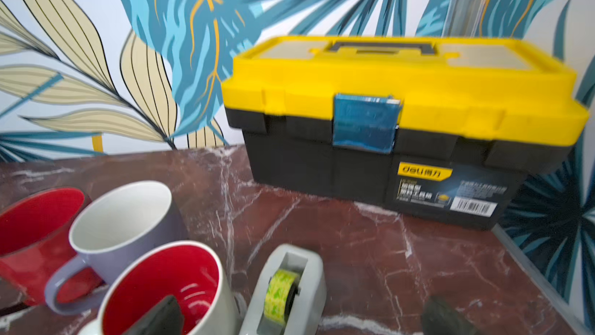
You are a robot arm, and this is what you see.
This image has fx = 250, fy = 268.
> For the tool to point directly at the grey tape dispenser @ (282, 315), does it move up or down in the camera picture? Reply in plain English.
In the wrist camera frame, the gripper points at the grey tape dispenser @ (282, 315) by going down.
> how far the red mug @ (26, 224) from gripper fingers
Reply in plain English.
From the fingertips, the distance to the red mug @ (26, 224) comes to 345 millimetres.
> Is the lavender mug @ (119, 224) less than 100 millimetres from where the fingers end?
no
> The grey tape dispenser @ (282, 315), left or right of the fingertips, and how much? Reply in plain English.
Centering the tool tip on the grey tape dispenser @ (282, 315) calls for a sideways translation of 15 millimetres to the left.
